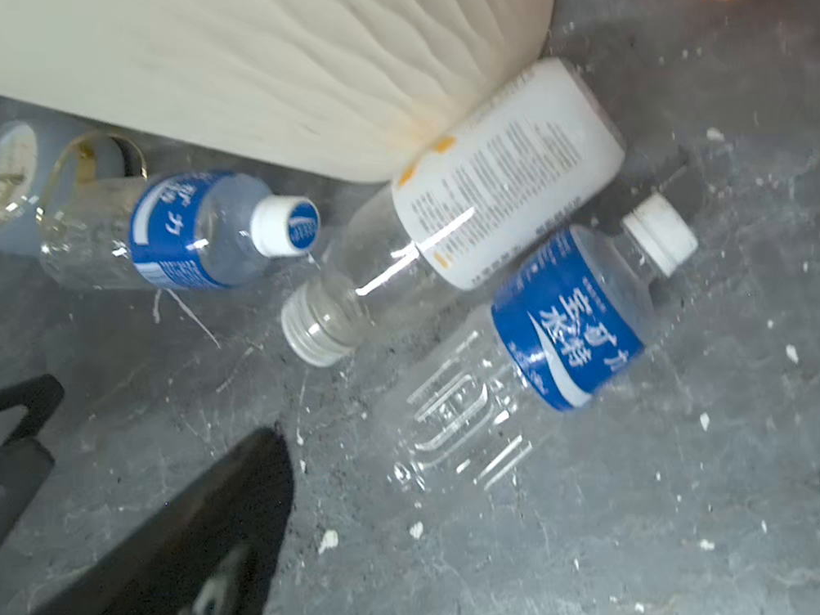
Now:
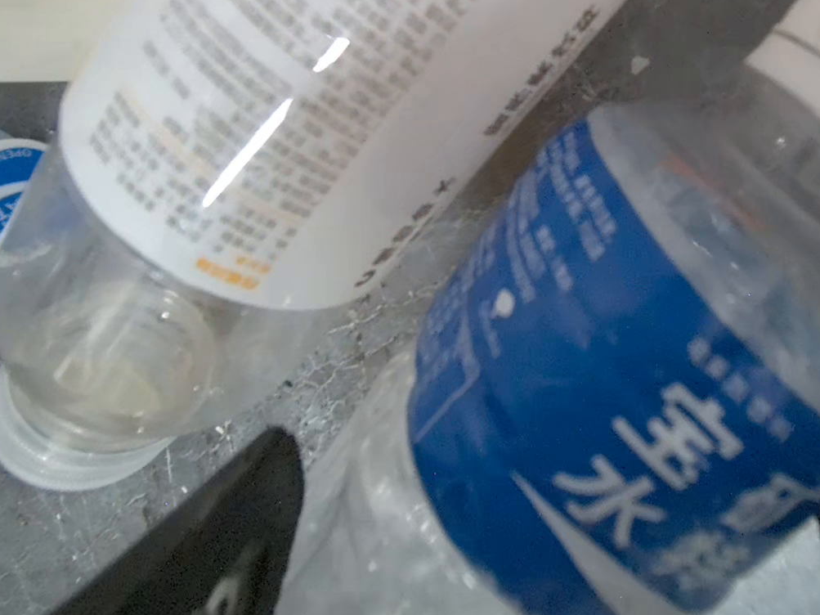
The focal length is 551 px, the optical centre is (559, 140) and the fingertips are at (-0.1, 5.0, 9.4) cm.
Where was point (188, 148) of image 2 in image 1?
[448, 214]
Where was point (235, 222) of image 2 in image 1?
[451, 241]
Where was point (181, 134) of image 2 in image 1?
[447, 209]
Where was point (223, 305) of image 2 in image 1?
[432, 271]
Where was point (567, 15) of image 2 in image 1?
[570, 197]
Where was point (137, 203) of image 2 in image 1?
[423, 228]
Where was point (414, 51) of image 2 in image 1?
[524, 198]
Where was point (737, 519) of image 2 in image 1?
[587, 336]
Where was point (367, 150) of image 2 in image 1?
[500, 226]
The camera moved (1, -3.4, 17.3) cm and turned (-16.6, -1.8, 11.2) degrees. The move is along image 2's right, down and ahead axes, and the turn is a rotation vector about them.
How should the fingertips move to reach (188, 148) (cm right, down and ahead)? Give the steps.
In image 1: (448, 214)
Lens distortion: small
Corrected for the turn = (448, 214) rotated by (16.6, 1.8, -11.2) degrees = (467, 73)
Parallax in x = 467 - 188 = 279 px
Pixels from centre = 467 - 559 = -92 px
Depth = (focal length × move right - pixels from centre × move ahead) / parallax = (551 × 1 - (-92) × 17.3) / 279 = (551 - (-1591.6)) / 279 = 2142.6 / 279 = 7.7 cm
Right of the camera = (x - centre x) × depth / focal length = (188 - 559) × 7.7 / 551 = -5.2 cm
Down from the camera = (y - centre y) × depth / focal length = (148 - 140) × 7.7 / 551 = 0.1 cm
Offset = (right, down, depth) - fingertips = (-5.2, 0.1, 7.7) - (-0.1, 5.0, 9.4) = (-5.1, -4.9, -1.7) cm
Between the fingers? no
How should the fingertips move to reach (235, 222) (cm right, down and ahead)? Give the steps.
In image 1: (451, 241)
Lens distortion: small
Corrected for the turn = (451, 241) rotated by (16.6, 1.8, -11.2) degrees = (476, 98)
Parallax in x = 476 - 235 = 241 px
Pixels from centre = 476 - 559 = -83 px
Depth = (focal length × move right - pixels from centre × move ahead) / parallax = (551 × 1 - (-83) × 17.3) / 241 = (551 - (-1435.9)) / 241 = 1986.9 / 241 = 8.2 cm
Right of the camera = (x - centre x) × depth / focal length = (235 - 559) × 8.2 / 551 = -4.8 cm
Down from the camera = (y - centre y) × depth / focal length = (222 - 140) × 8.2 / 551 = 1.2 cm
Offset = (right, down, depth) - fingertips = (-4.8, 1.2, 8.2) - (-0.1, 5.0, 9.4) = (-4.7, -3.8, -1.2) cm
Between the fingers? no
